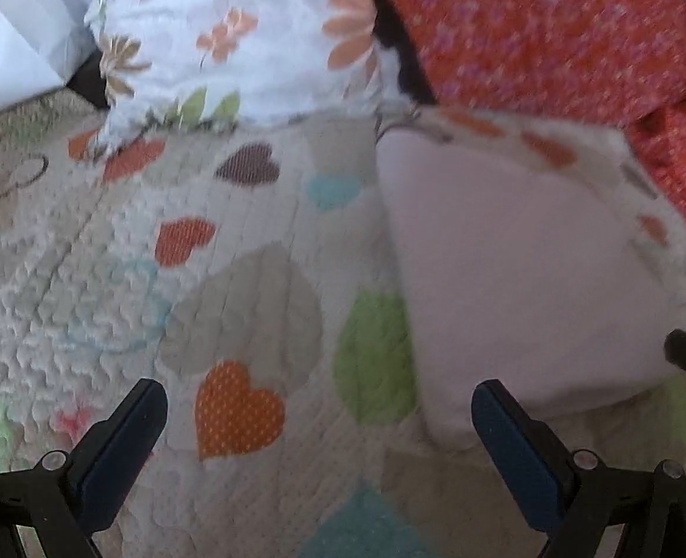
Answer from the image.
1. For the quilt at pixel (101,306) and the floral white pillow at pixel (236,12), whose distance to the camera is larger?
That's the floral white pillow.
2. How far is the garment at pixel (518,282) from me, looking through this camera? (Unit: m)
The garment at pixel (518,282) sits about 0.208 m away.
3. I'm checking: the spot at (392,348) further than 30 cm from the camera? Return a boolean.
False
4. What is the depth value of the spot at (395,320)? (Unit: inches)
I'd say 9.4 in.
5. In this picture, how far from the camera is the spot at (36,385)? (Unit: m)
Around 0.182 m.
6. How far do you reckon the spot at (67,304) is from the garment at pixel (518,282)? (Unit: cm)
34.2 cm
